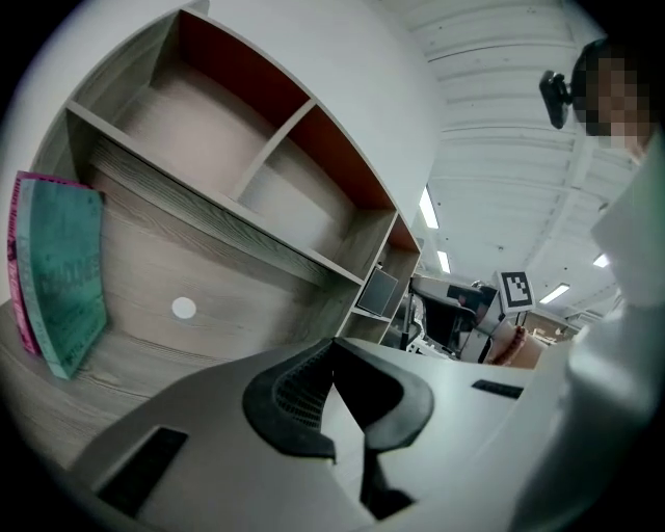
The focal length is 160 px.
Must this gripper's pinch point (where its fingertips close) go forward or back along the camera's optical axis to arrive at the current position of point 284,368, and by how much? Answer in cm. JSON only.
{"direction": "back", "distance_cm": 4.5}

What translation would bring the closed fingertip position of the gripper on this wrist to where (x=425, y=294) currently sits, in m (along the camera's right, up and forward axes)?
(0.135, 0.005, 0.106)

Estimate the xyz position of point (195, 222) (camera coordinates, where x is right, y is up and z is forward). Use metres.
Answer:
(-0.244, 0.072, 0.227)

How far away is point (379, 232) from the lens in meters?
0.387

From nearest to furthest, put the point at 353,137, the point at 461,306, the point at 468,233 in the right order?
1. the point at 461,306
2. the point at 353,137
3. the point at 468,233

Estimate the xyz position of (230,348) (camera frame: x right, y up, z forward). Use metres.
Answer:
(-0.251, -0.214, 0.322)

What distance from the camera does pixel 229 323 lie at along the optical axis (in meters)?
0.312

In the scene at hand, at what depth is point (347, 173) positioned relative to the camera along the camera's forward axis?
33.6cm

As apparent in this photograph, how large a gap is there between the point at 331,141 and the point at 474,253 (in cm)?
412.4

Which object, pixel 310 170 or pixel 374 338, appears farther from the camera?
pixel 374 338

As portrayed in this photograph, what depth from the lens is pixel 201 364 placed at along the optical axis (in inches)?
10.79

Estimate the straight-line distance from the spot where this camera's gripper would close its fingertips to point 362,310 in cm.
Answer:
30.7

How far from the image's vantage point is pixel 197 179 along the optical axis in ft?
0.708

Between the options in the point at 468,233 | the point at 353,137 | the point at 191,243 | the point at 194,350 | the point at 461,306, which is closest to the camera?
the point at 461,306

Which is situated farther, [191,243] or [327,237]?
[327,237]

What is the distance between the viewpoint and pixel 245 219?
193 mm

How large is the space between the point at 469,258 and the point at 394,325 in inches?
133.07

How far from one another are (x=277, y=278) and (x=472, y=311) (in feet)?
1.247

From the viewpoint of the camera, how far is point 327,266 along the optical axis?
0.285 meters

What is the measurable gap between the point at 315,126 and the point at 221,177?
0.200 meters

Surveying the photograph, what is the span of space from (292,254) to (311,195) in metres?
0.151

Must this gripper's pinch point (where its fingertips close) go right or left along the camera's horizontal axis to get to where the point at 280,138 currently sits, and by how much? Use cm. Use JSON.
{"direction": "left", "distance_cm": 7.7}

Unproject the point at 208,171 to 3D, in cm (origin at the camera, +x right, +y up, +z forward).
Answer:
(-22.8, 16.9, 22.3)

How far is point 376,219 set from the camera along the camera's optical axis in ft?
1.348

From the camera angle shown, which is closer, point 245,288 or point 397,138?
point 245,288

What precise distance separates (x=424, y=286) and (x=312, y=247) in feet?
0.914

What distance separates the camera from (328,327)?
36.9 centimetres
